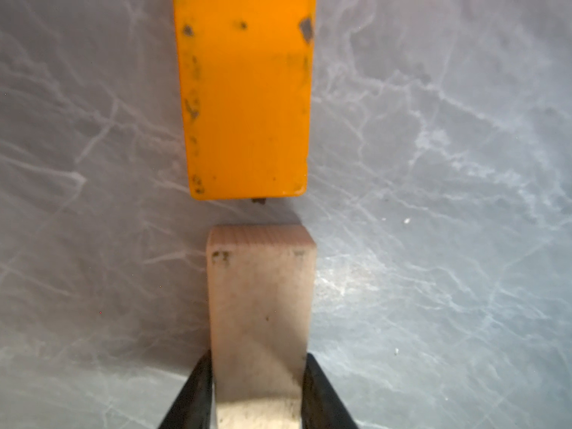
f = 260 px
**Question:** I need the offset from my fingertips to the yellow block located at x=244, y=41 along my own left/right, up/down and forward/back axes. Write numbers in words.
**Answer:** Zero centimetres to the left / ten centimetres up / zero centimetres back.

